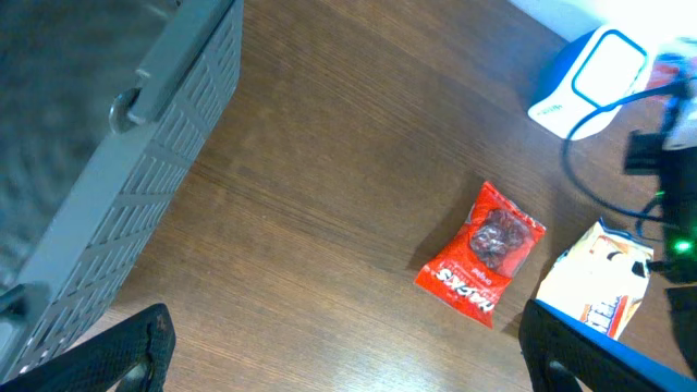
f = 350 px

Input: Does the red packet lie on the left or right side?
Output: Right.
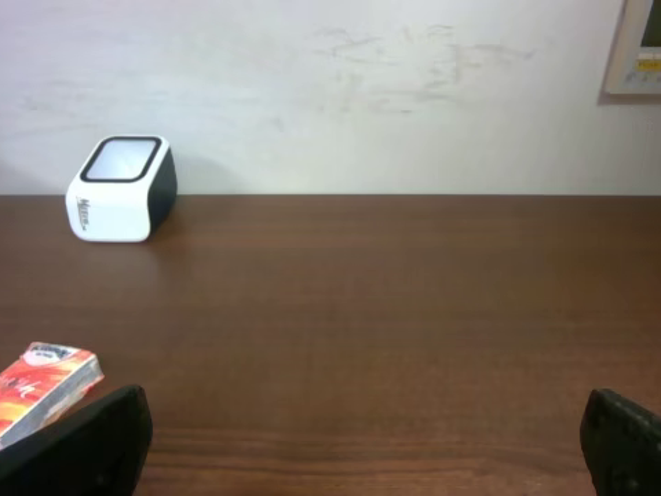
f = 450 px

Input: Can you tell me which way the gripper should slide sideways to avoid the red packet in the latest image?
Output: Right.
